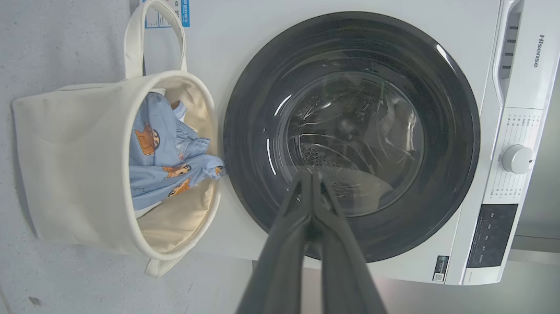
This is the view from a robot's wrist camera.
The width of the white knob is 5.6 centimetres.
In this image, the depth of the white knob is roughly 46.9 centimetres.
